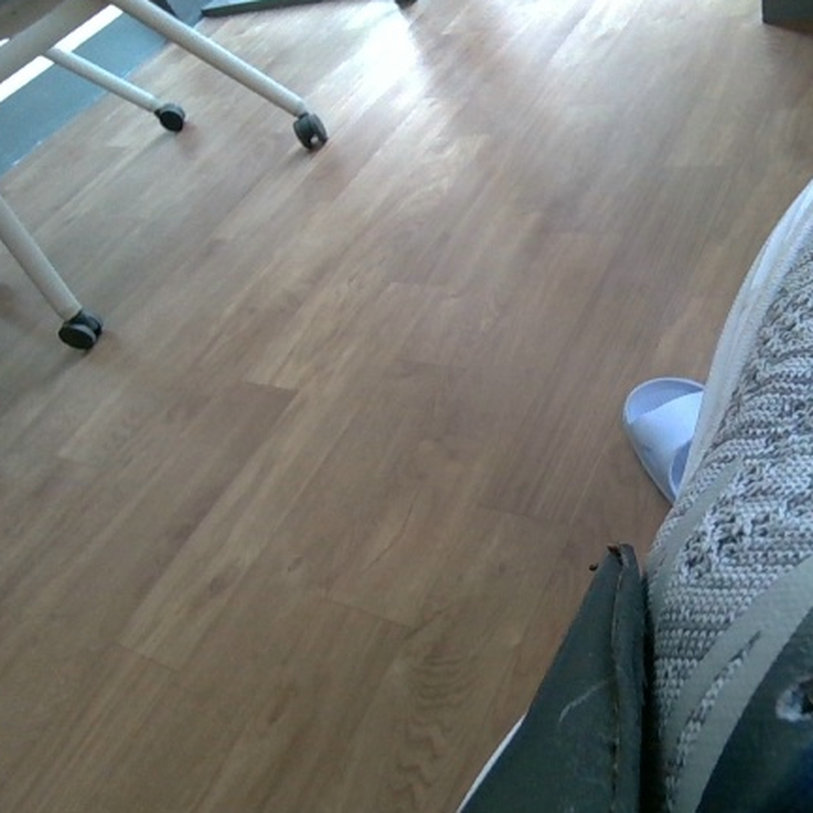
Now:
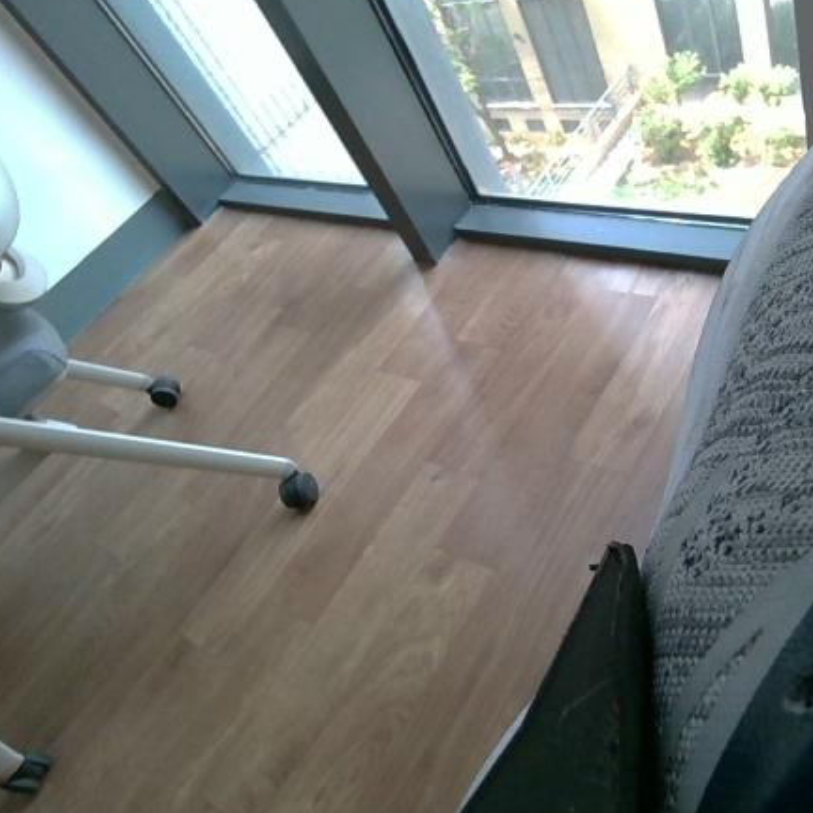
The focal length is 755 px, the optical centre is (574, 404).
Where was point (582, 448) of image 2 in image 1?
hidden
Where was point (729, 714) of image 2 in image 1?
on the gripper
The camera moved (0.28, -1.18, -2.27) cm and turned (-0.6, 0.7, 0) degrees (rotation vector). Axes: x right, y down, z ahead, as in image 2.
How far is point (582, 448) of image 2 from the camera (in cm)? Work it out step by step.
Match in image 1: hidden, so can't triangulate
Depth ≈ 106.0 cm
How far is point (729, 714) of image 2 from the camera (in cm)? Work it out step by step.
Match in image 1: it moves with the camera, so can't triangulate
Depth ≈ 6.5 cm
